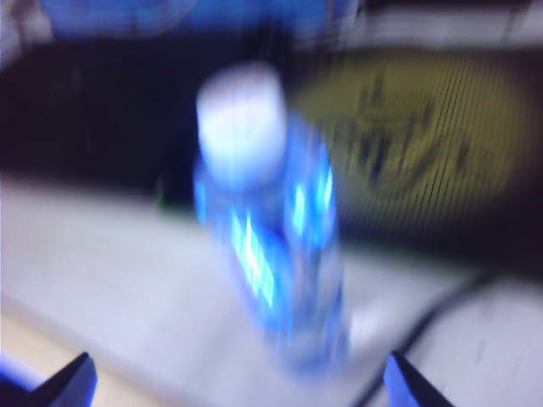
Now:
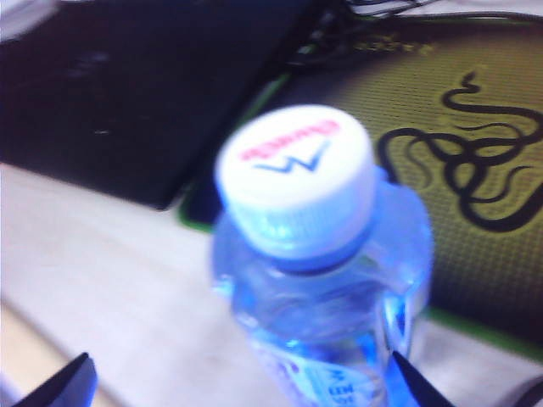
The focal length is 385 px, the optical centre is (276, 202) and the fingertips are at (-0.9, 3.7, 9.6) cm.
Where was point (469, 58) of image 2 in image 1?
[378, 71]
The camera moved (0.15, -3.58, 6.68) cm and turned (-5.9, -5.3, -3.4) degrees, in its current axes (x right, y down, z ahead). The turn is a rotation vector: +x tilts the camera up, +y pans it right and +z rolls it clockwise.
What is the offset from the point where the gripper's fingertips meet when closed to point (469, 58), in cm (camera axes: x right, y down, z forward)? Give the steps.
Match in image 1: (378, 71)
Lens distortion: small
Without the rotation = (378, 71) rotated by (5.9, 5.3, 3.4) degrees = (432, 28)
Parallax in x = 432 − 469 = -37 px
Pixels from centre = 432 − 276 = 156 px
Depth = (focal length × move right − pixels from centre × move ahead) / parallax = (385 × 0.15 − 156 × 6.68) / (-37) = (57.75 − 1042.08) / (-37) = -984.33 / (-37) = 26.6 cm
Right of the camera = (x − centre x) × depth / focal length = (469 − 276) × 26.6 / 385 = 13.3 cm
Down from the camera = (y − centre y) × depth / focal length = (58 − 202) × 26.6 / 385 = -9.9 cm
Offset = (right, down, depth) − fingertips = (13.3, -9.9, 26.6) − (-0.9, 3.7, 9.6) = (14.2, -13.6, 17.0) cm
If I closed now, would that point be between the fingertips? no
